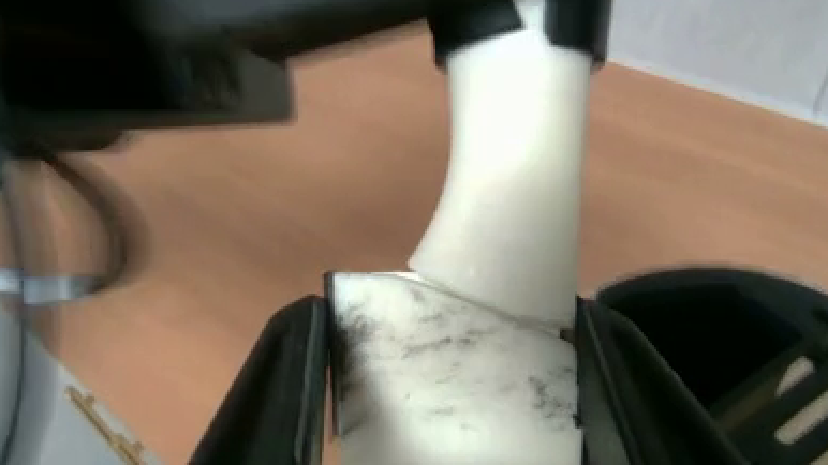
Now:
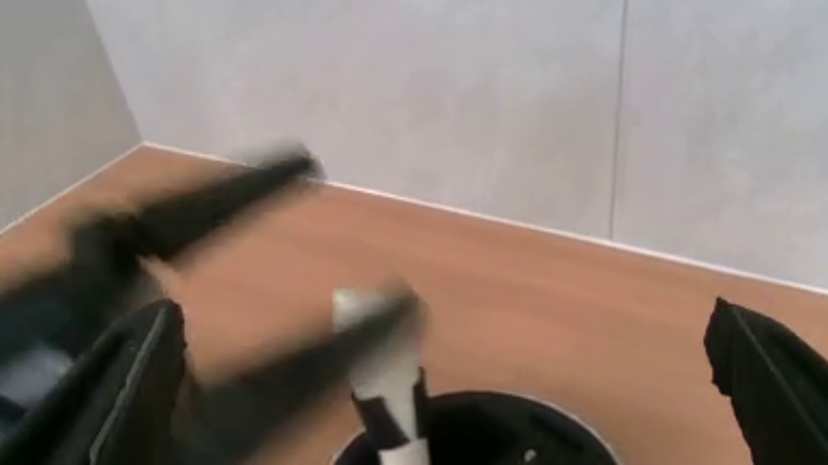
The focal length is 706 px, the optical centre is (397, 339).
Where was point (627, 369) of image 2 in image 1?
[827, 268]
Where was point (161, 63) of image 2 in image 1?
out of view
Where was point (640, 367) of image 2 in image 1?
out of view
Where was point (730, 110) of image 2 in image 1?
out of view
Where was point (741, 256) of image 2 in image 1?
out of view
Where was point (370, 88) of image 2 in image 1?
out of view
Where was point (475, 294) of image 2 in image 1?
[640, 161]
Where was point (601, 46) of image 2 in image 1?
out of view
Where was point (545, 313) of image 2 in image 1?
[726, 192]
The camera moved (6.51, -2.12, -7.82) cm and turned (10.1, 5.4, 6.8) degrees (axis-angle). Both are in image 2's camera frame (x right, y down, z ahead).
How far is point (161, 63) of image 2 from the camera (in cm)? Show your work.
Match in image 1: out of view, so can't triangulate
Estimated depth ≈ 101.0 cm
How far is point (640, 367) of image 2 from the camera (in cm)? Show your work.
Match in image 1: out of view, so can't triangulate
Estimated depth ≈ 66.0 cm
